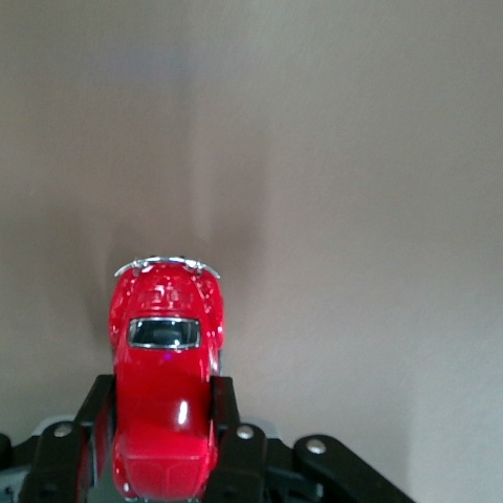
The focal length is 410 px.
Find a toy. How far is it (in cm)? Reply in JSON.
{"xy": [166, 355], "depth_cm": 13.9}
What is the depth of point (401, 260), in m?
0.176
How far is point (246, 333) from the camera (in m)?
0.183
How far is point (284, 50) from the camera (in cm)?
16.0
